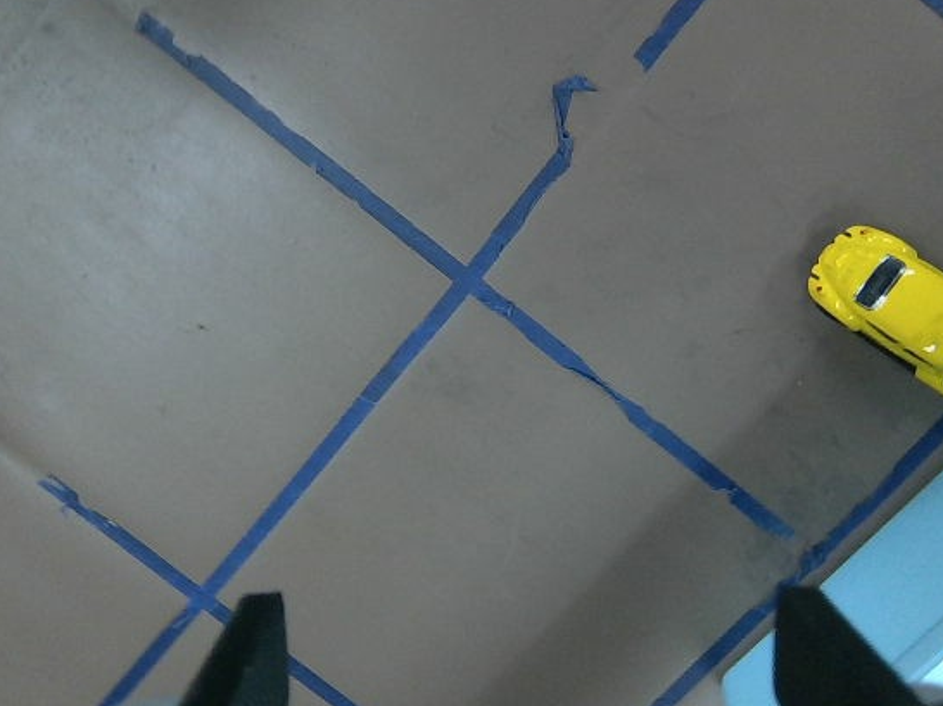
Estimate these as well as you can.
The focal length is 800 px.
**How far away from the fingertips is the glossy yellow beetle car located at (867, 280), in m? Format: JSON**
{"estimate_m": 0.282}

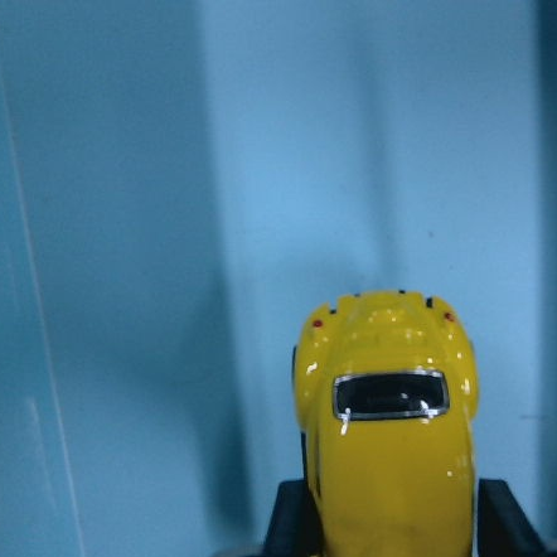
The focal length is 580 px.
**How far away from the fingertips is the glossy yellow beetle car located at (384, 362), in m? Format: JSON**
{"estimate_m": 0.048}

